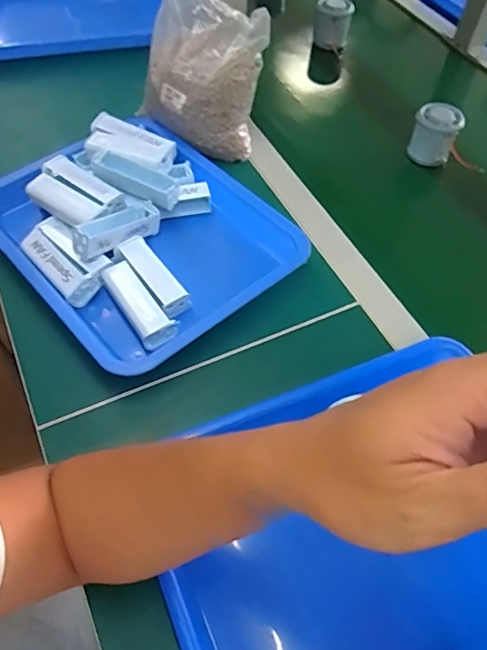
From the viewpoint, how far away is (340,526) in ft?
0.640

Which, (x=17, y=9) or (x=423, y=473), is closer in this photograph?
(x=423, y=473)

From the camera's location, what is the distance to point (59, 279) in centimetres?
54.1

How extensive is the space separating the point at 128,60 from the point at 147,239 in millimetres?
436

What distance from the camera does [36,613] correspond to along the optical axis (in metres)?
0.518

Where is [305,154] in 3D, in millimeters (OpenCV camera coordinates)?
(251, -691, 2171)

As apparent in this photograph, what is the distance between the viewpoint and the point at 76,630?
0.526 m

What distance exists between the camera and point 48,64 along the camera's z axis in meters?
0.850

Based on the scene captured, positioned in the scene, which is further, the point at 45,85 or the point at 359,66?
the point at 359,66

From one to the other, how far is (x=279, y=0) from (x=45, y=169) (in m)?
0.730

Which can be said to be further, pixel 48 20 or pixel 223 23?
pixel 48 20

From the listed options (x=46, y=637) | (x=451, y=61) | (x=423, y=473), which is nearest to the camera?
(x=423, y=473)

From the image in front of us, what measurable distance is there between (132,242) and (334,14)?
555 mm

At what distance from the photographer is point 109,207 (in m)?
0.576

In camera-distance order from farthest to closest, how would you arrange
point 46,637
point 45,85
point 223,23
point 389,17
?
point 389,17 > point 45,85 > point 223,23 > point 46,637

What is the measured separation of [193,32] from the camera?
635 millimetres

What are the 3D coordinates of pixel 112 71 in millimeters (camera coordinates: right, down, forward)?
(-218, -419, 879)

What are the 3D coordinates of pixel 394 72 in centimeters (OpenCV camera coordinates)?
(53.2, -89.2, 191.1)

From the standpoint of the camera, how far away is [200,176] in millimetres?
642

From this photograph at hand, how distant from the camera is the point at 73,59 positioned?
2.831 ft

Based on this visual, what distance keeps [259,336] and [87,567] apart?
28.3cm

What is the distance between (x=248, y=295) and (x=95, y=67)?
584 mm

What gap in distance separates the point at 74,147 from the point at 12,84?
30.0 cm
